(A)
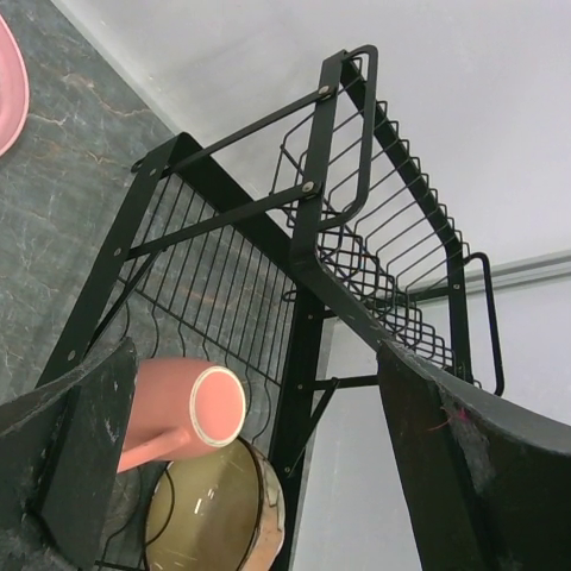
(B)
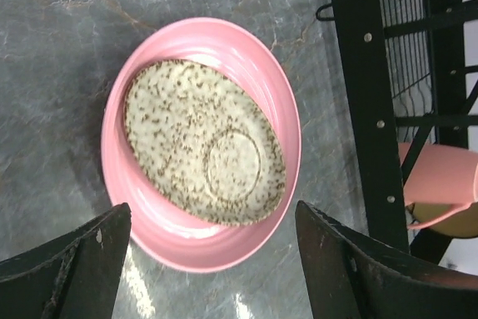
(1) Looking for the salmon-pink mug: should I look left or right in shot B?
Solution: Right.
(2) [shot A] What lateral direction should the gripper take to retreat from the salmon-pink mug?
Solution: Right.
